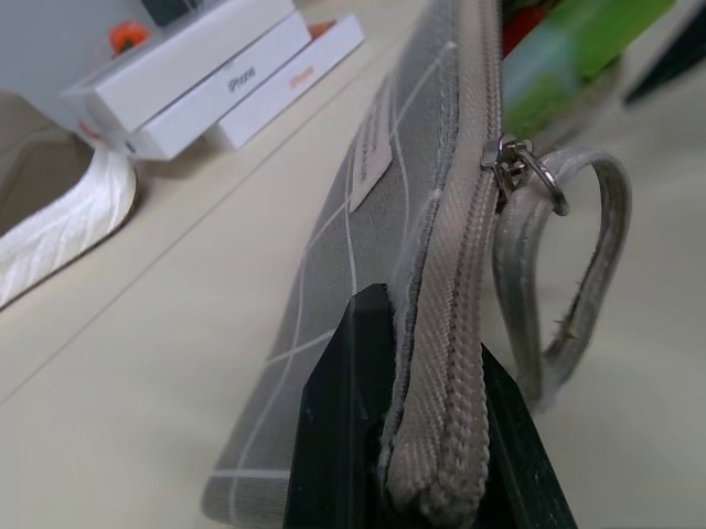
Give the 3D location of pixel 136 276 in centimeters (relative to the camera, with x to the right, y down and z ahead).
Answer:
(-13.1, 0.5, 26.4)

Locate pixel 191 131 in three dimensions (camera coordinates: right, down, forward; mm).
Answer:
(-118, -100, 318)

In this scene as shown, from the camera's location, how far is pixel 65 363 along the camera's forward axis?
0.743ft

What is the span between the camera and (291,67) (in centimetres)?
36.6

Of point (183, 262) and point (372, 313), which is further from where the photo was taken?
point (183, 262)

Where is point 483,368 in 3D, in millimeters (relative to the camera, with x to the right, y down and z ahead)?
(20, 16, 67)

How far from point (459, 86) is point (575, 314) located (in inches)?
2.39

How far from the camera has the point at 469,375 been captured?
0.059m

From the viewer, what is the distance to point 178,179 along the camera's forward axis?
0.353 meters

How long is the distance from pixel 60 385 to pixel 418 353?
8.75 inches

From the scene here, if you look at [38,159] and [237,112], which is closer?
[38,159]

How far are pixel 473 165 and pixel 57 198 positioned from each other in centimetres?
31.8

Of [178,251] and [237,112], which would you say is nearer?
[178,251]

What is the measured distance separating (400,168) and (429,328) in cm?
5.9

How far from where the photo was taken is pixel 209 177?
33.0 cm

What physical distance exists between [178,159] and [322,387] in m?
0.369

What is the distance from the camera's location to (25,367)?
0.241 meters

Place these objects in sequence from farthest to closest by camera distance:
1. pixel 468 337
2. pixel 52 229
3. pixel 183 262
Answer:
pixel 52 229
pixel 183 262
pixel 468 337

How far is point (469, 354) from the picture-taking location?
0.198 ft

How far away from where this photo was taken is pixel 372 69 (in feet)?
1.116

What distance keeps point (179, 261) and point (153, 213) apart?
0.090 meters

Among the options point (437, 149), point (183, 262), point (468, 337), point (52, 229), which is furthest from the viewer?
point (52, 229)

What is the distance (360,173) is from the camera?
0.455ft
